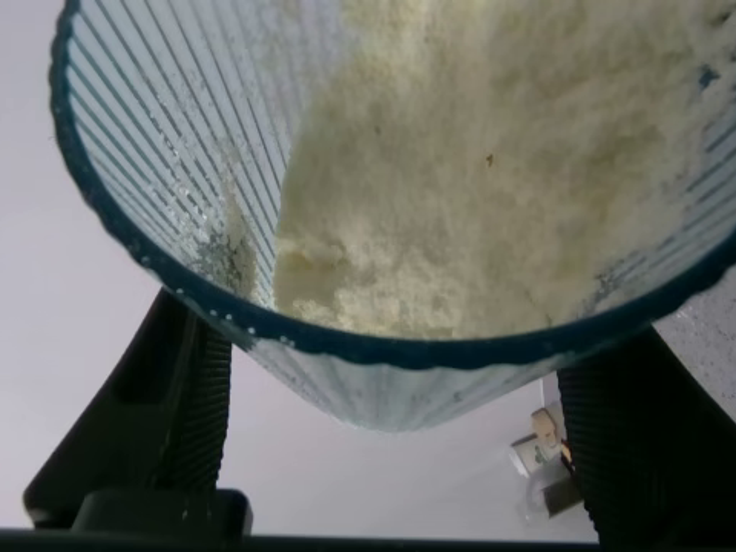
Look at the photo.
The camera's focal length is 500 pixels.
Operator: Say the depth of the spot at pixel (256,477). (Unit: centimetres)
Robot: Roughly 86.9 centimetres.
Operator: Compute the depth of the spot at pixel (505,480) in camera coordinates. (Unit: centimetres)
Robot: 124.1 centimetres.
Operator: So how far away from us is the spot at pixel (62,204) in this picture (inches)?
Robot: Estimated at 21.0 inches.
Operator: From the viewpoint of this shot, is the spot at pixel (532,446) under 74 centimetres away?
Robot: no
